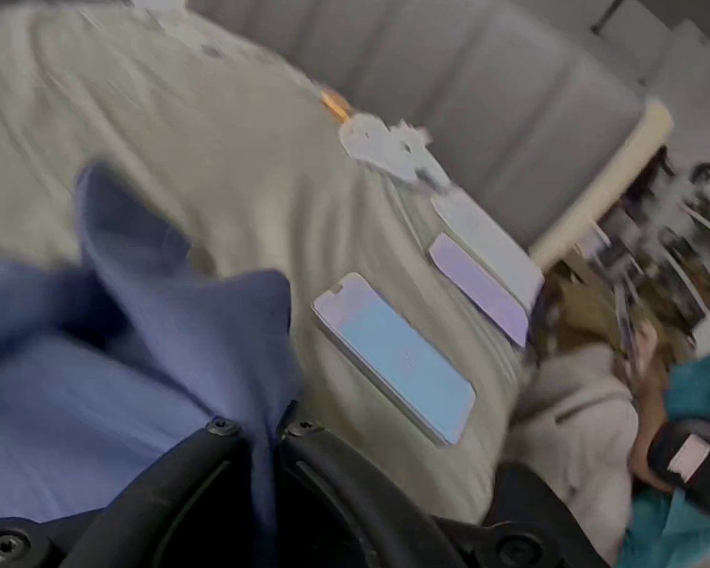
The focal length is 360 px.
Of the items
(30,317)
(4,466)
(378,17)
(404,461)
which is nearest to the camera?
(4,466)

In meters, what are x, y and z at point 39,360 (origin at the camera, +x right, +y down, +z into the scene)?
(-0.135, 0.039, 0.112)

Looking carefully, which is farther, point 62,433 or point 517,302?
point 517,302

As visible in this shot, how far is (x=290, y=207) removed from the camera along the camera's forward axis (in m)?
0.336

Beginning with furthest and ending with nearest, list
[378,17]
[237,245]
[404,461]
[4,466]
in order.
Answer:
1. [378,17]
2. [237,245]
3. [404,461]
4. [4,466]

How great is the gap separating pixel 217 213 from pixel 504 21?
56.9cm

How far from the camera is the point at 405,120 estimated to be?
2.027 ft

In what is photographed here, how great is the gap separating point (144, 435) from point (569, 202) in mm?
660

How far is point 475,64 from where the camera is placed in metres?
0.521

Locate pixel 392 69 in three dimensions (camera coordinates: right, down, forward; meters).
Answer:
(0.089, -0.389, 0.583)

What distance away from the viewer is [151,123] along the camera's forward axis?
0.310 meters

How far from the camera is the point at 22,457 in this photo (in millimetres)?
86

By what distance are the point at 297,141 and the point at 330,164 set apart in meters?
0.056

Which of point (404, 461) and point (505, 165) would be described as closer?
point (404, 461)

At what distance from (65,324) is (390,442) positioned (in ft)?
0.685

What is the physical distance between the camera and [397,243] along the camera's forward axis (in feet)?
1.313

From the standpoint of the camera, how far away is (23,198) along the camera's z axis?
0.567 ft

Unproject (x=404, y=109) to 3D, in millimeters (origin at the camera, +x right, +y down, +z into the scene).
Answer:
(105, -317, 610)

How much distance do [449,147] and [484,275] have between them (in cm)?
28.4

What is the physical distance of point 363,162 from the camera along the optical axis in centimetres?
49.7

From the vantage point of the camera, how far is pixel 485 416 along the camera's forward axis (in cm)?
29.9

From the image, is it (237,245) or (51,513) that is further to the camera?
(237,245)

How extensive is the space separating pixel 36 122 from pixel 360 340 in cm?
36.4
